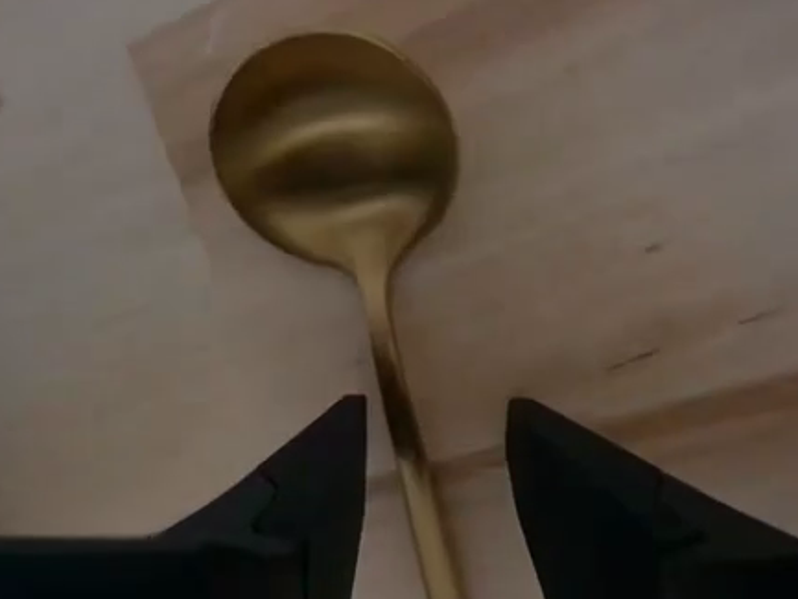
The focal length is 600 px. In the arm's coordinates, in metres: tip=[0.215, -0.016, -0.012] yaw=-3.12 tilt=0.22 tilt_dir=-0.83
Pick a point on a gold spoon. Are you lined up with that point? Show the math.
Gold spoon: pixel (332, 120)
Spot straight below the gripper: (447, 421)
Offset right in the picture ≈ -0.019 m
Offset up in the picture ≈ 0.054 m
Picture right, in the arm's axes = (cos(yaw), sin(yaw)) = (cos(-3.12), sin(-3.12)) = (-1.000, -0.022)
Picture up, in the arm's axes = (-sin(yaw), cos(yaw)) = (0.022, -1.000)
Move = offset right × picture right + offset up × picture up = -0.019 × (-1.000, -0.022) + 0.054 × (0.022, -1.000) = (0.020, -0.054) m
Target = tip + move = (0.215, -0.016) + (0.020, -0.054) = (0.235, -0.070) m
Distance to move = √(0.020² + (-0.054)²) = 0.058 m
Lined up (within 0.02 m)? 0.058 ≥ 0.02, so no
